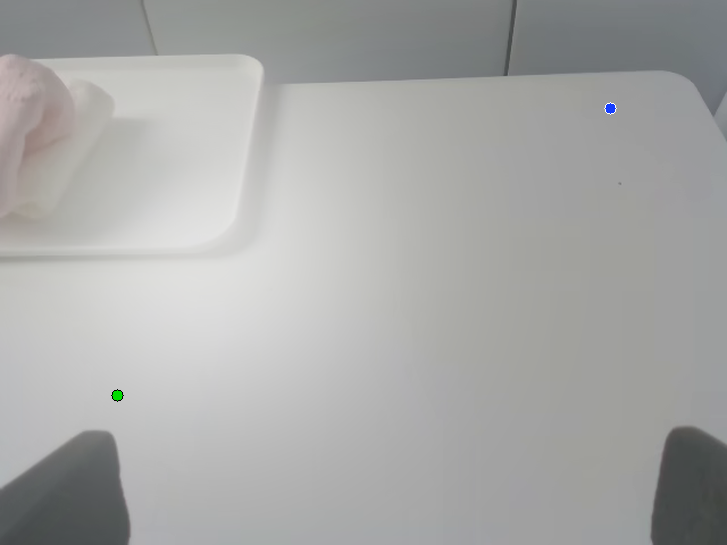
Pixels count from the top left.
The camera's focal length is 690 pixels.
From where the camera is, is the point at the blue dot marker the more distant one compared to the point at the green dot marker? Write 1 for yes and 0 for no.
1
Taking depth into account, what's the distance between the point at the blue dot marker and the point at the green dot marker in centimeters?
44.1
